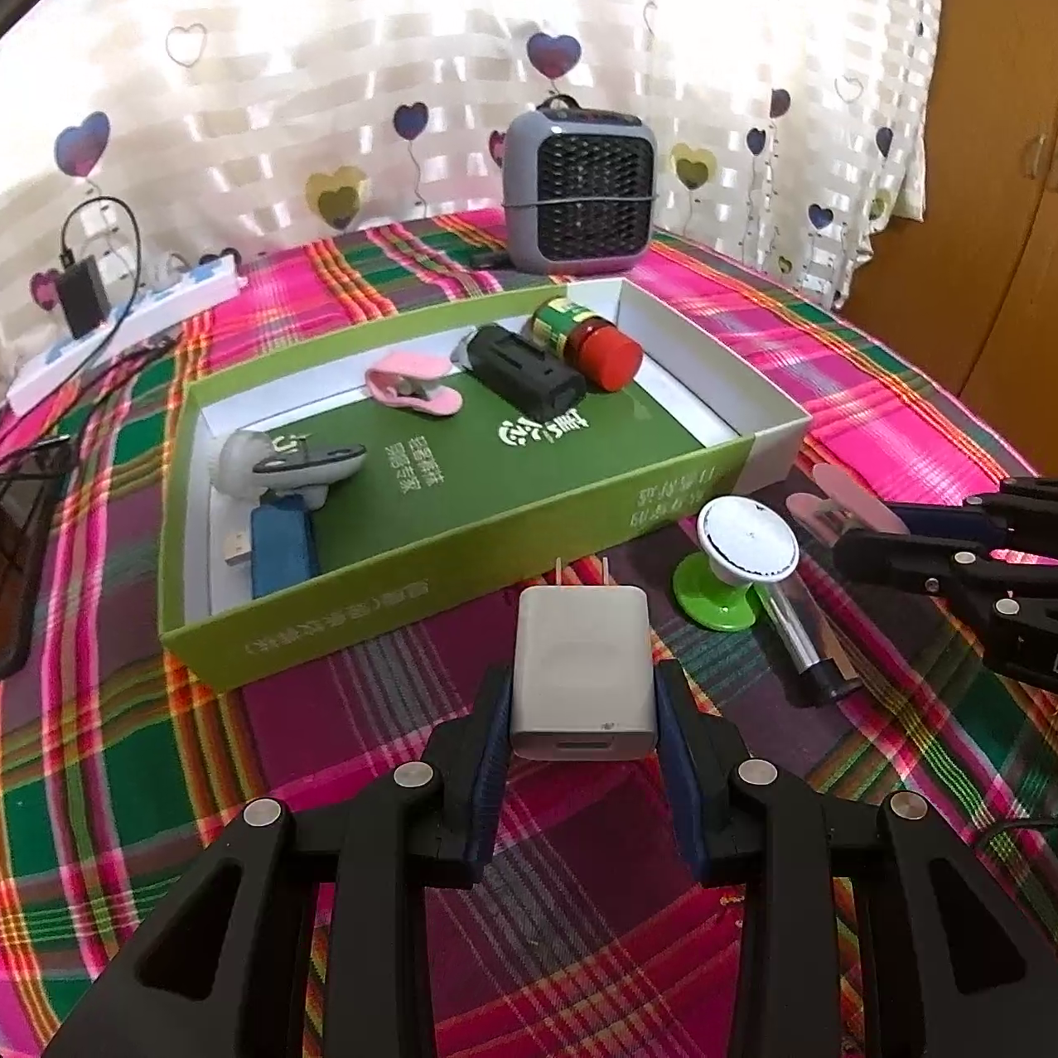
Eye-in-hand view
If the fingers spread to 46 millimetres, is the white USB charger plug narrow enough for them? Return a boolean.
true

what move in the camera's directions, left/right, up/down and forward/back, gets the green box at (446, 561) to where the white USB charger plug at (581, 670) is? No need to be exact.
37 millimetres right, 23 millimetres down, 29 millimetres back

